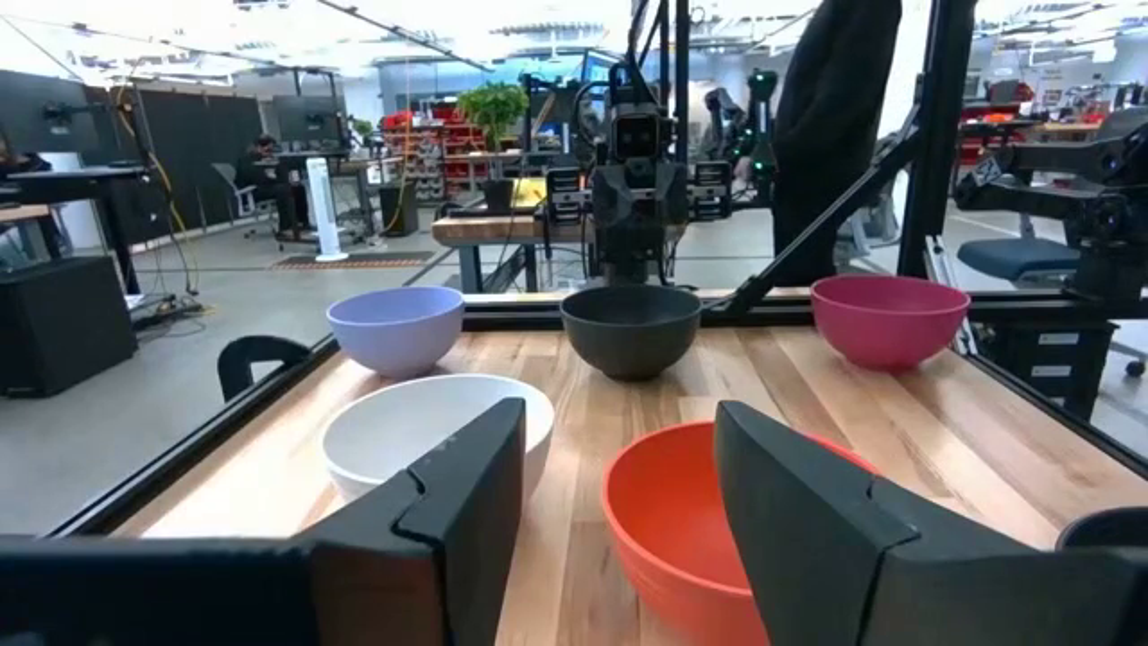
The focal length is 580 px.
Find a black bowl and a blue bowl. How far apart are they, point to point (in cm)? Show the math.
Black bowl: pixel (607, 329), depth ~ 55.6 cm
Blue bowl: pixel (397, 325), depth ~ 59.0 cm
Offset in the image plane ~ 21.1 cm
Depth offset = 59.0 - 55.6 = 3.4 cm
Total distance = sqrt(offset in the image plane**2 + depth offset**2) = sqrt(21.1**2 + 3.4**2) = 21.4 cm
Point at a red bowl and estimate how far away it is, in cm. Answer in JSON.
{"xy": [675, 548], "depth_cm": 35.0}
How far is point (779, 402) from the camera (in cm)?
55.2
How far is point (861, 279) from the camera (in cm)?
67.0
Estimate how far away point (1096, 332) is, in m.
0.722
